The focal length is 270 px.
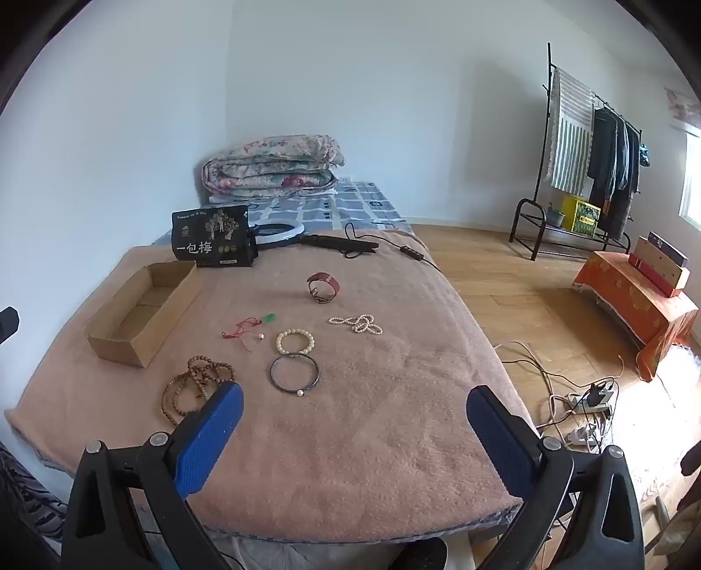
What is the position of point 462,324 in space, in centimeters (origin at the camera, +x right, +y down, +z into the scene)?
(20.8, 3.8, 47.7)

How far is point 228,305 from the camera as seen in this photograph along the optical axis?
497 mm

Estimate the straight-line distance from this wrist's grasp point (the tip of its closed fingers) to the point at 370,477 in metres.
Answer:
0.195

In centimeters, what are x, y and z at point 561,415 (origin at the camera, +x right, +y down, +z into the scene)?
(66.0, 34.9, 60.8)

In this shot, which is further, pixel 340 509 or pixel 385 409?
pixel 385 409

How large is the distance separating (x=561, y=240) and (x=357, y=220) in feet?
7.030

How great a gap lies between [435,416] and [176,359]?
1.327ft

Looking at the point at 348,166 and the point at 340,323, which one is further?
the point at 348,166

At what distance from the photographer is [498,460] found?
2.83 inches

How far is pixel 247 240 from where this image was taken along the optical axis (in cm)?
60.7

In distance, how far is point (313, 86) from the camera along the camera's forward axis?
1.320m

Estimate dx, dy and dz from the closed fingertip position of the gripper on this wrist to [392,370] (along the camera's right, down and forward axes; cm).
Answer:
(5.7, 5.9, 25.1)

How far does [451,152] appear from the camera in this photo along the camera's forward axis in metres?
1.637

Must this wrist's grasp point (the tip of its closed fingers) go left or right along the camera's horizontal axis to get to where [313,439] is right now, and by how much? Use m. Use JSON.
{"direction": "left", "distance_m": 0.047}

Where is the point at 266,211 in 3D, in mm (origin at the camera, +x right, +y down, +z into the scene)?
(-364, -396, 1059)

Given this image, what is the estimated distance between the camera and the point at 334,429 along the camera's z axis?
302 millimetres

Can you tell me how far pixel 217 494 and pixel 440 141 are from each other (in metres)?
2.085

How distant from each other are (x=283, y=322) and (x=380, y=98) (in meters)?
1.713

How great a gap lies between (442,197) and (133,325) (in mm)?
2003

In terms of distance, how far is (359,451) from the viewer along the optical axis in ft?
0.912

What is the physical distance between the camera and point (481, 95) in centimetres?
135.6

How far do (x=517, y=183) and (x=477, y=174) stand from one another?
0.394m

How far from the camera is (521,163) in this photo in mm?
1647

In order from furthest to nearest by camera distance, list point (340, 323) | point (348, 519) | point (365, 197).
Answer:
1. point (365, 197)
2. point (340, 323)
3. point (348, 519)

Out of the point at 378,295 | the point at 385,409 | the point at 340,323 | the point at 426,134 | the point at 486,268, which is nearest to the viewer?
the point at 385,409

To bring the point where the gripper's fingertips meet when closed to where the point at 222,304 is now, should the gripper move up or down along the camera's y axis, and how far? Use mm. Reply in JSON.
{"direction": "up", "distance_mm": 35}

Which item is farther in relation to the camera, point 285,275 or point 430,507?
point 285,275
